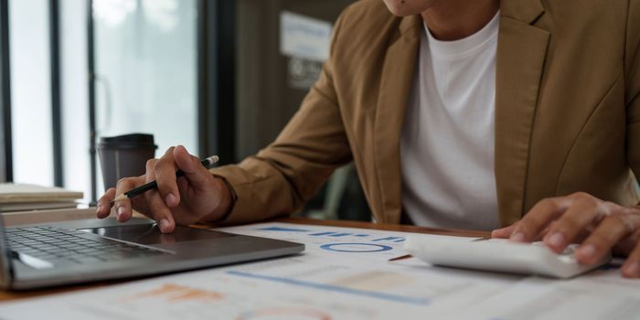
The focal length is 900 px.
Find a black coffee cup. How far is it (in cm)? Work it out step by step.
Pixel: (124, 156)
Endpoints: (102, 170), (153, 138)
Apparent span = √((153 − 102)² + (170 − 138)²) = 60 px
Actual span ≈ 8.8 cm
Depth = focal length × actual span ÷ apparent span = 900 × 8.8 ÷ 60 = 132.0 cm
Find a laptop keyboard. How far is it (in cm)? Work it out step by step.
Pixel: (70, 247)
Endpoints: (8, 240), (165, 252)
Apparent span = √((165 − 8)² + (252 − 240)²) = 157 px
Actual span ≈ 16.7 cm
Depth = focal length × actual span ÷ apparent span = 900 × 16.7 ÷ 157 = 95.7 cm
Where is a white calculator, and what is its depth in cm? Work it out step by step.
Pixel: (500, 257)
Endpoints: (405, 248), (606, 262)
Apparent span = √((606 − 405)² + (262 − 248)²) = 201 px
Actual span ≈ 19.5 cm
Depth = focal length × actual span ÷ apparent span = 900 × 19.5 ÷ 201 = 87.3 cm
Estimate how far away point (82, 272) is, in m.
0.850
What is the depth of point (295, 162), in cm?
153.9
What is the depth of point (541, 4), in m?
1.356
